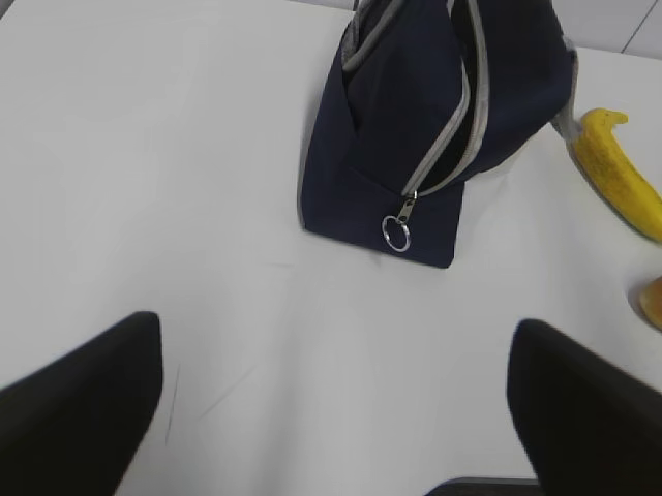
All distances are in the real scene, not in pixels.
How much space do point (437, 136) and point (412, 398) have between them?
7.31 inches

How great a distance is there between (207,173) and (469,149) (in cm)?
24.3

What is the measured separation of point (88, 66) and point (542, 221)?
482mm

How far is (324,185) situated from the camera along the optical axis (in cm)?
41.5

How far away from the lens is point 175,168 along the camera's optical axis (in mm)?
464

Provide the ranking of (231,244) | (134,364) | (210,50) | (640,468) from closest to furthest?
(640,468) → (134,364) → (231,244) → (210,50)

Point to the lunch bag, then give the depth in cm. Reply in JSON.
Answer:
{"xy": [434, 114], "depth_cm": 32.7}

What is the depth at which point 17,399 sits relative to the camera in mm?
76

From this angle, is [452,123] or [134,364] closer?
[134,364]

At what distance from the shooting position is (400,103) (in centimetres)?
33.6

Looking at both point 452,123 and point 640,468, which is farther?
point 452,123

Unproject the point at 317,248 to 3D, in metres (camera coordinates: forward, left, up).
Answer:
(0.434, 0.012, -0.015)

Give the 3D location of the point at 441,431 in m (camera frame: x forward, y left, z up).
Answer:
(0.356, -0.077, -0.139)

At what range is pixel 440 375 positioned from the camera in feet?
1.25

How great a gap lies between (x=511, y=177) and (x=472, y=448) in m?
0.28

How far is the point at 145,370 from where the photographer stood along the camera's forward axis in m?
0.10

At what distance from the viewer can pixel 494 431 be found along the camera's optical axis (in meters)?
0.36

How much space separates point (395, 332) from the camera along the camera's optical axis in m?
0.40
